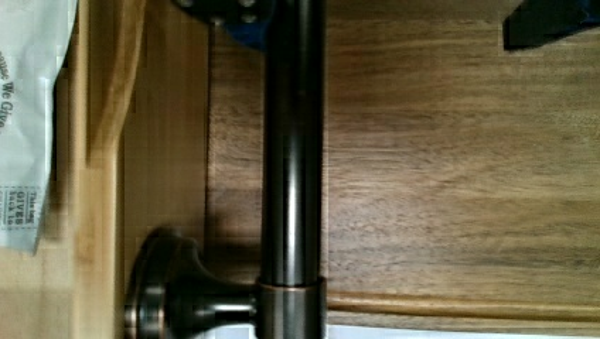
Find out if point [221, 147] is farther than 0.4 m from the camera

No

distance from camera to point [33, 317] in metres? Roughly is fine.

0.24 m

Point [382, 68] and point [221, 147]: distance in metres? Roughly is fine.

0.09 m

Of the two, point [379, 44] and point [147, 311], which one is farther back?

Point [379, 44]

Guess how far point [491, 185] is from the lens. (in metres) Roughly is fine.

0.21 m

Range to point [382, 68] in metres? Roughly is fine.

0.22 m

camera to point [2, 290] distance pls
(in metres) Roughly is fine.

0.24 m

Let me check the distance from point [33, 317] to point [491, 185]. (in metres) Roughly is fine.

0.25 m

